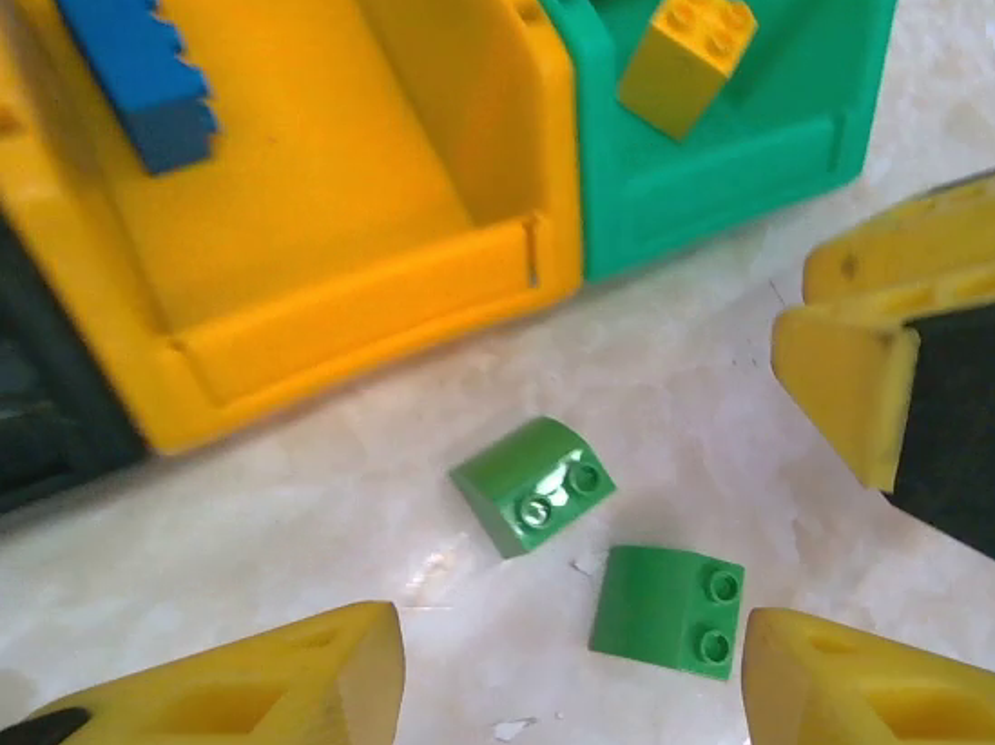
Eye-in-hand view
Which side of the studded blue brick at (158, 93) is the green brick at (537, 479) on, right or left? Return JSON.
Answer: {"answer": "right"}
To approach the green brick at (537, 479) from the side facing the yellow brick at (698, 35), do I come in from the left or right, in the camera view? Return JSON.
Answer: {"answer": "right"}
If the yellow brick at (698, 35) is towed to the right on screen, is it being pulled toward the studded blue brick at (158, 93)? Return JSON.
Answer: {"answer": "no"}
